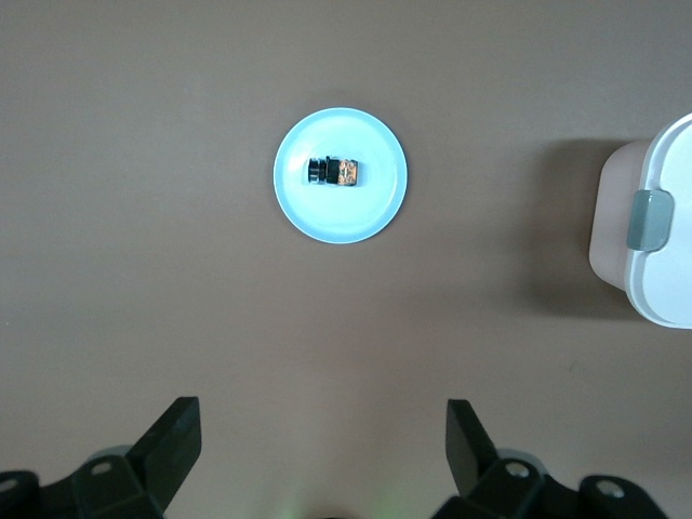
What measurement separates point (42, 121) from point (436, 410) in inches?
28.57

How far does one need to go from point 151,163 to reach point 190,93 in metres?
0.115

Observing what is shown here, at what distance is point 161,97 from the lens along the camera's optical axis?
23.11 inches

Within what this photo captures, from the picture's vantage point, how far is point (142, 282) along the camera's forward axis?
25.02 inches

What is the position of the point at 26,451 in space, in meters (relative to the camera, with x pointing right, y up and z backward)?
(-0.538, -0.312, -0.694)

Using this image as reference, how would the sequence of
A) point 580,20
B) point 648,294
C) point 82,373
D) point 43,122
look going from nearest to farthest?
1. point 648,294
2. point 580,20
3. point 43,122
4. point 82,373

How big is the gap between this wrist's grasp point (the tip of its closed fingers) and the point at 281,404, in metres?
0.534

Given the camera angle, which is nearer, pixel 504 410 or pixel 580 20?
pixel 580 20

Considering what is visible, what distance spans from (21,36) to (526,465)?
77.9 cm

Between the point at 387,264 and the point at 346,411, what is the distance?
0.244m

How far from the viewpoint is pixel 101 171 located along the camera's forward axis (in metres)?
0.608

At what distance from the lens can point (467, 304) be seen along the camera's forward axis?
0.626m

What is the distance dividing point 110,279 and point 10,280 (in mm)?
159

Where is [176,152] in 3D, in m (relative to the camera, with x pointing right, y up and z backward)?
(-0.248, 0.160, -0.600)

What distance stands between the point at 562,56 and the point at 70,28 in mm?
675

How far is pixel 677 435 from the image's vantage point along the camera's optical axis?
65.2 cm

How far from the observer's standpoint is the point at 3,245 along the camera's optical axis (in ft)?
2.073

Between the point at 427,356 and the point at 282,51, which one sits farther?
the point at 427,356

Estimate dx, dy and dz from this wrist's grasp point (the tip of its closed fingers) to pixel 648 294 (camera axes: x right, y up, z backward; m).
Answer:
(0.341, 0.029, -0.295)

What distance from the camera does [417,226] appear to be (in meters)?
0.608

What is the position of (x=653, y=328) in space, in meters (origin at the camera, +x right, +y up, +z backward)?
(0.456, -0.096, -0.623)

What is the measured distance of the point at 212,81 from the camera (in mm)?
581

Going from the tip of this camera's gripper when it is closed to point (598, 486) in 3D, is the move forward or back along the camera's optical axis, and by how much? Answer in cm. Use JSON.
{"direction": "back", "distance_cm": 6.7}

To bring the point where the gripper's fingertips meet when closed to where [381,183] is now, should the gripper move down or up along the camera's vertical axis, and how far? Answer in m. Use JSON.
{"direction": "up", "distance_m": 0.177}

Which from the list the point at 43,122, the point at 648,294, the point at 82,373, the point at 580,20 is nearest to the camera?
the point at 648,294

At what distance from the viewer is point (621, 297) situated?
616mm

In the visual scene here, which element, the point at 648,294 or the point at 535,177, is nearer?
the point at 648,294
